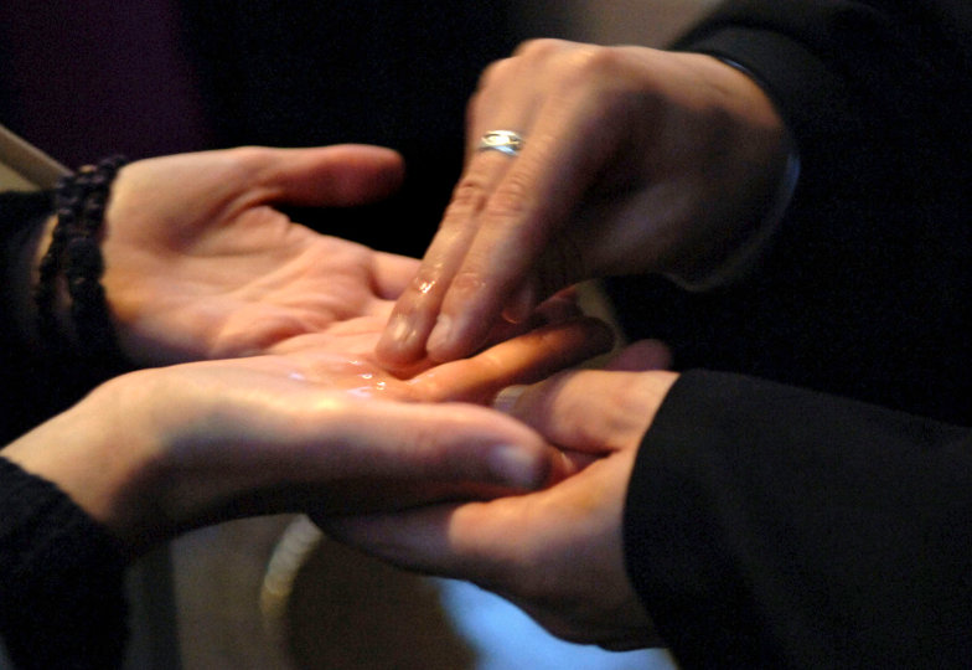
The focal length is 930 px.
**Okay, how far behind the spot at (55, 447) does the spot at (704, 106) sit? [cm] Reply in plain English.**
Around 6.5 centimetres deeper.

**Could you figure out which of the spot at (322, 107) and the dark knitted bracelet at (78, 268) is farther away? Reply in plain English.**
the spot at (322, 107)

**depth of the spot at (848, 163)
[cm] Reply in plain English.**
About 38.3 centimetres.

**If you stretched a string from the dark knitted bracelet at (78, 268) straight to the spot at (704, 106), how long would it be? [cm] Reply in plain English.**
The distance is about 26.2 centimetres.

